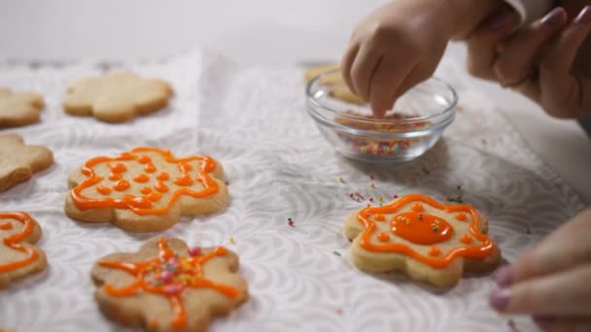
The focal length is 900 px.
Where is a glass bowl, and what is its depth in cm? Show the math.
Pixel: (388, 129)
Edge pixels: (310, 114), (450, 123)
Size in pixels = √((450 − 310)² + (123 − 114)²) = 140 px
True size ≈ 8.0 cm
Depth = focal length × true size ÷ size in pixels = 900 × 8.0 ÷ 140 = 51.4 cm
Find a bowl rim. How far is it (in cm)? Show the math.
Pixel: (388, 121)
Edge pixels: (308, 102), (456, 106)
Size in pixels = √((456 − 308)² + (106 − 102)²) = 148 px
True size ≈ 8.4 cm
Depth = focal length × true size ÷ size in pixels = 900 × 8.4 ÷ 148 = 51.1 cm
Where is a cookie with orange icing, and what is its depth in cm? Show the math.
Pixel: (145, 188)
Edge pixels: (67, 196), (225, 184)
Size in pixels = √((225 − 67)² + (196 − 184)²) = 158 px
True size ≈ 8.3 cm
Depth = focal length × true size ÷ size in pixels = 900 × 8.3 ÷ 158 = 47.3 cm
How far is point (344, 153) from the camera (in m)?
0.522
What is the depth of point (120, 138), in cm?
53.1
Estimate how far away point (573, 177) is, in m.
0.517
